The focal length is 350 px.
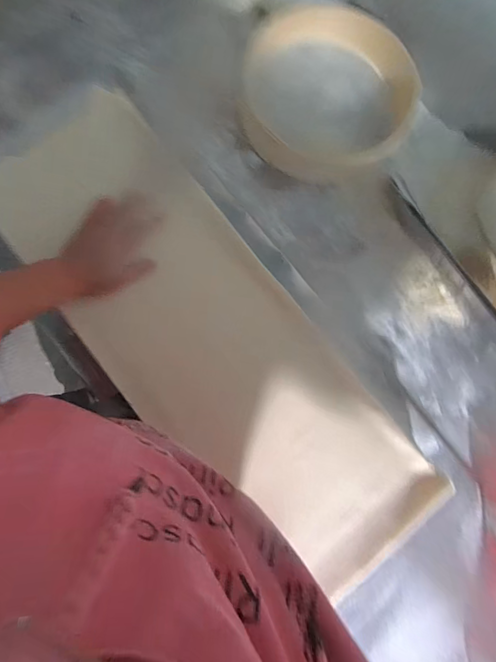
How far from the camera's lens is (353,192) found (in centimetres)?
61.6

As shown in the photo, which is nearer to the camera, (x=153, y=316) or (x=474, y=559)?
(x=153, y=316)

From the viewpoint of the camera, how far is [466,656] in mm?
612

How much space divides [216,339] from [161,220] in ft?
0.597

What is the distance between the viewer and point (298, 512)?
492mm

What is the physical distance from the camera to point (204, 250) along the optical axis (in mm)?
481

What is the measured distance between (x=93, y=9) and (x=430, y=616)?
1.164 metres

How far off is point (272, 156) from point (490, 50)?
0.393 meters

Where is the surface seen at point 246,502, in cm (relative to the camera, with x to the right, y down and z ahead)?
(-0.3, 13.6, 31.8)

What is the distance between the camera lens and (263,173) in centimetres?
61.5

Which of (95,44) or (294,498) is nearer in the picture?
(294,498)

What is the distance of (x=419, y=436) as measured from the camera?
2.024 ft

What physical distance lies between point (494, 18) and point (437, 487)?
71.0cm

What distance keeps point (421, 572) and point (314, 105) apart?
78.8 centimetres

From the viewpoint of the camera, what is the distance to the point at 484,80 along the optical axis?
1.932ft

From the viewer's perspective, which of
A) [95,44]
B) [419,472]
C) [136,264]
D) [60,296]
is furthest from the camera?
[95,44]

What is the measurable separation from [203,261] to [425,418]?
454 mm

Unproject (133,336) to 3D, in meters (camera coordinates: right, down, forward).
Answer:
(-0.153, 0.003, 0.465)

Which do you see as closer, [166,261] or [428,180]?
[166,261]

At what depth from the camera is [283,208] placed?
619mm

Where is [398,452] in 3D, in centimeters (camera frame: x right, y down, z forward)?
(19.1, 14.9, 50.4)

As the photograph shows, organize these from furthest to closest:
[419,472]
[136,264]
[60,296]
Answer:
1. [419,472]
2. [136,264]
3. [60,296]

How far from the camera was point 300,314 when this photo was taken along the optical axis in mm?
487
